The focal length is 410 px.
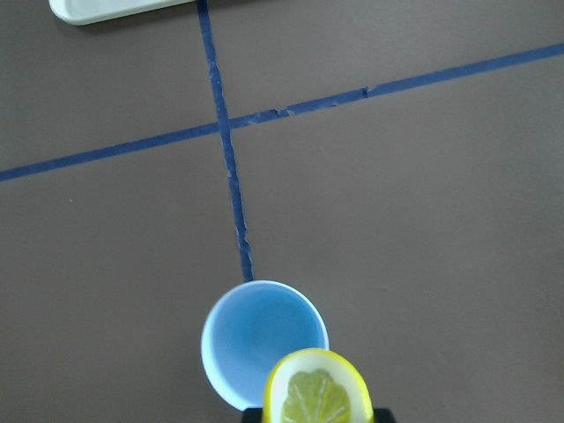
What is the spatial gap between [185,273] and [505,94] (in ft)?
1.004

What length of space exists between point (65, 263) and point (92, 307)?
46mm

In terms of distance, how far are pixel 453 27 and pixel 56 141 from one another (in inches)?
14.72

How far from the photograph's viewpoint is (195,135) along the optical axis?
0.366m

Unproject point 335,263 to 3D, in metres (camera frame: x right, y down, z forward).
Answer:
(0.042, 0.044, 0.330)

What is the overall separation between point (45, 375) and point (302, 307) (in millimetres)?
232

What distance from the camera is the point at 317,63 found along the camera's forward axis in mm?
364

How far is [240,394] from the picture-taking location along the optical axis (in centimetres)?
25.6

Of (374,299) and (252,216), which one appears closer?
(374,299)

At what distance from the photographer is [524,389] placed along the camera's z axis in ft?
0.973

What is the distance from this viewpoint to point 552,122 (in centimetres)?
32.9

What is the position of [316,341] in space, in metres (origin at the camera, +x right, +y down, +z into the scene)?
(0.023, 0.089, 0.277)

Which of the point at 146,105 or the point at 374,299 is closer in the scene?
the point at 374,299

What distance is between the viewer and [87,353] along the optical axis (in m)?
0.342

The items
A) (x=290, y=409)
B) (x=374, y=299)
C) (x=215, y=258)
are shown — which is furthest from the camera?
(x=215, y=258)

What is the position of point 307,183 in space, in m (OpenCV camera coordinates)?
(0.021, -0.022, 0.345)

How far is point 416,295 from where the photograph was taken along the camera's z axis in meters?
0.318

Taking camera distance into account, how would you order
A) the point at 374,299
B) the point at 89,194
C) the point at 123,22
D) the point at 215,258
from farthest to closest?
the point at 123,22 > the point at 89,194 > the point at 215,258 > the point at 374,299

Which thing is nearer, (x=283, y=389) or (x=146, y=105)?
(x=283, y=389)

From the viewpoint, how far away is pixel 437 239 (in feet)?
1.062

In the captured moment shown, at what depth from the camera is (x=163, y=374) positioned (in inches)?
13.02

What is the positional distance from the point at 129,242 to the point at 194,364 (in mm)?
118

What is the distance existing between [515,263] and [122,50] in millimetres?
394
